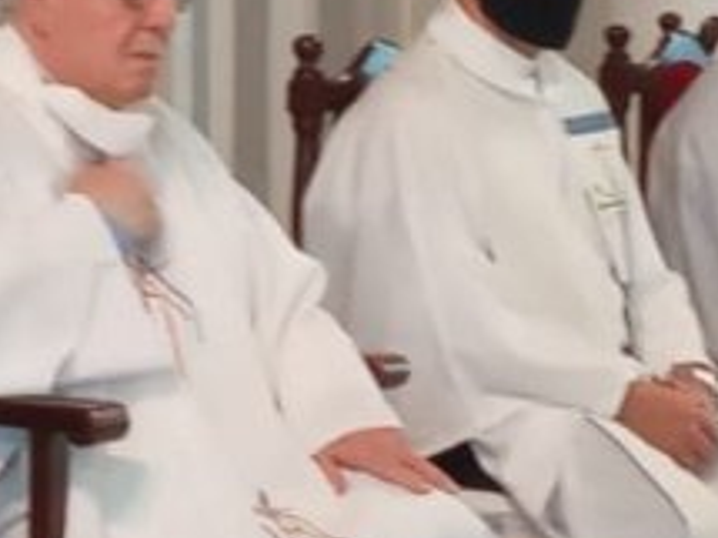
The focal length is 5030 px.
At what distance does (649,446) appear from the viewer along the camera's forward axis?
790cm

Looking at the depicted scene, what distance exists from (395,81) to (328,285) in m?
0.35

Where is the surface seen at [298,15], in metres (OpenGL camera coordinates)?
(-0.14, 0.57, -11.34)

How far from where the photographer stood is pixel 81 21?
265 inches

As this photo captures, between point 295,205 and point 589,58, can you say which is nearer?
point 295,205

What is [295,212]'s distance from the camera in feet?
27.4

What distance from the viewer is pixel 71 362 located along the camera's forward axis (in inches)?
248

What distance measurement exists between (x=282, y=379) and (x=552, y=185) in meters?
1.29

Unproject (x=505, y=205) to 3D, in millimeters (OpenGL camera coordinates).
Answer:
(235, 101, -8065)

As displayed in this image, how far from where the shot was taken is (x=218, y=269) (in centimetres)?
693

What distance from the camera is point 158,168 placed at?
6.99 meters

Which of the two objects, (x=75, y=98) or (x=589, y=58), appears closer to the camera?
(x=75, y=98)

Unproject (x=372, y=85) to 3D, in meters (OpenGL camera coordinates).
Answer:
(0.02, 0.30, -8.23)

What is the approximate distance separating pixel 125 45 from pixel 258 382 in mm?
506

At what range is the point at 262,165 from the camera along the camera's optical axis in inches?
441

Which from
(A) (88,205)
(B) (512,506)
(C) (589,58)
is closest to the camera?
(A) (88,205)

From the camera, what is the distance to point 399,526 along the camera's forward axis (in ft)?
21.6

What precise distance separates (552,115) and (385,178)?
0.48 metres

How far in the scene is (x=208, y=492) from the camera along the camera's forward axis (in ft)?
21.0

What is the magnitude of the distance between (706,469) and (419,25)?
404cm

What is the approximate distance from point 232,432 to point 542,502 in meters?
1.11

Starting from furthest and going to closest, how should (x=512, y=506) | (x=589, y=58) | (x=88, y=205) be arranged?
(x=589, y=58)
(x=512, y=506)
(x=88, y=205)

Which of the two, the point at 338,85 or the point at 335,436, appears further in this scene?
the point at 338,85
